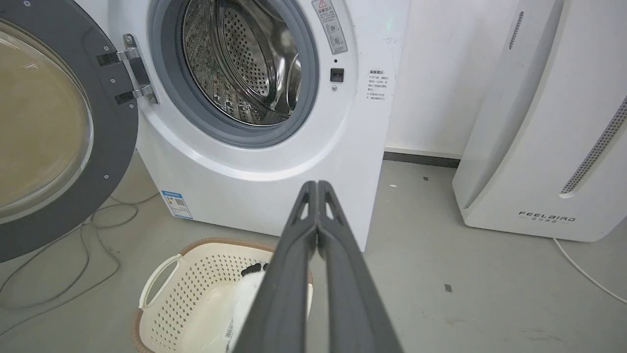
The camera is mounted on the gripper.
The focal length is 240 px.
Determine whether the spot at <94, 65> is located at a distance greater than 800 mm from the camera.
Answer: No
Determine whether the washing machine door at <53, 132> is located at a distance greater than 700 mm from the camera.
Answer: No
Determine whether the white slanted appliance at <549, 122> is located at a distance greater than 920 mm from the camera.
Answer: No
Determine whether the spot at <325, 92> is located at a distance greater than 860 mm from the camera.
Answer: No
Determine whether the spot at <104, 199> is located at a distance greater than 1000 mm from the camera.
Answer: No
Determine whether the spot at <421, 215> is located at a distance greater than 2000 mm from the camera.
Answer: No
